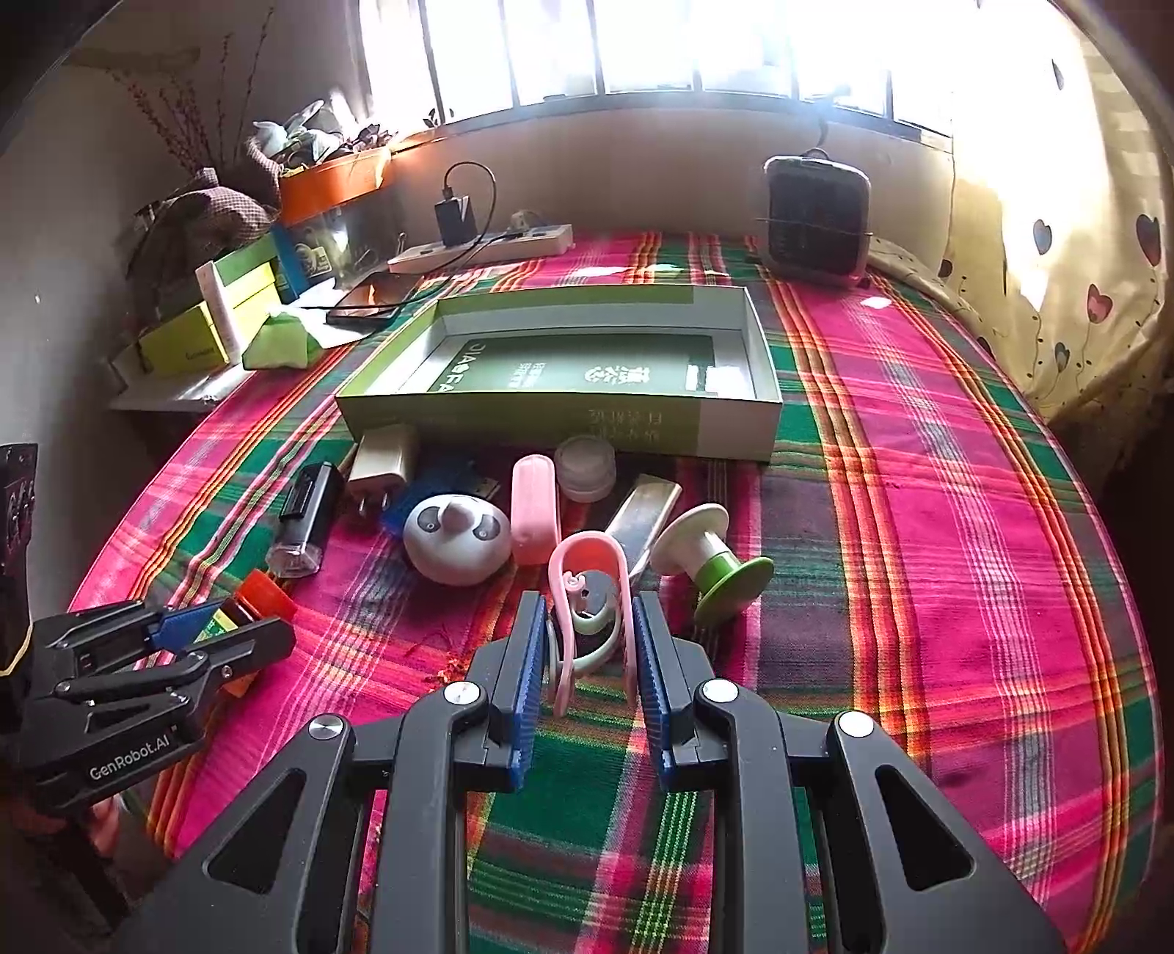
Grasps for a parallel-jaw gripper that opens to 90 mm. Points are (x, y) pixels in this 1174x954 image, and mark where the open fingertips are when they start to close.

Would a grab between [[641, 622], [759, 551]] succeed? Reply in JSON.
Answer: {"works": true}

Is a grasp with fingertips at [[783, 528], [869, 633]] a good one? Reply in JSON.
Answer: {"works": false, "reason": "misses"}

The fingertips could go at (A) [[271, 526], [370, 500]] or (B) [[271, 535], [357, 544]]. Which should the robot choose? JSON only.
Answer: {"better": "B", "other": "blocked"}

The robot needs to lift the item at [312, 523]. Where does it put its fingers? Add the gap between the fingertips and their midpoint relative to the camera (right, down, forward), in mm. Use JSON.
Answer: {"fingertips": [[269, 542], [353, 528]], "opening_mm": 57, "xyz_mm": [-140, 22, 198]}

